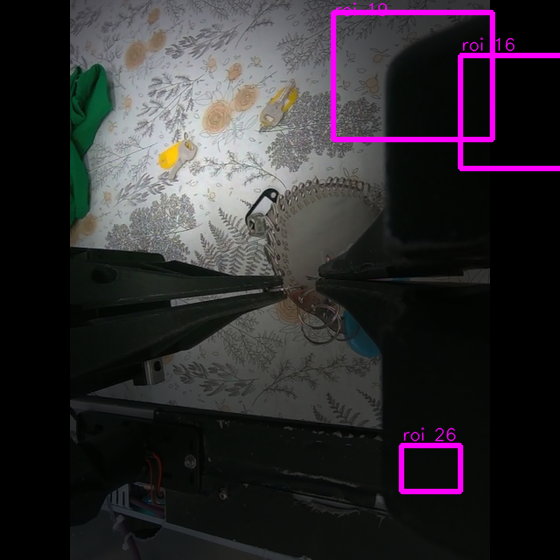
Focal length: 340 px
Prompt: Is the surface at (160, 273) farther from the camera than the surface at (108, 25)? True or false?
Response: false

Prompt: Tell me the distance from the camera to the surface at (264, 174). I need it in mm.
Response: approx. 367 mm

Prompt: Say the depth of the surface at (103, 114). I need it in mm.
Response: approx. 466 mm

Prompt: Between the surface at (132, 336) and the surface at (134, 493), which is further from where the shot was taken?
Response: the surface at (134, 493)

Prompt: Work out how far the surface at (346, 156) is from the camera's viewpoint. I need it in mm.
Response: approx. 331 mm

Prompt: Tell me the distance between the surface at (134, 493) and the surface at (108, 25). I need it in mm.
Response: approx. 636 mm

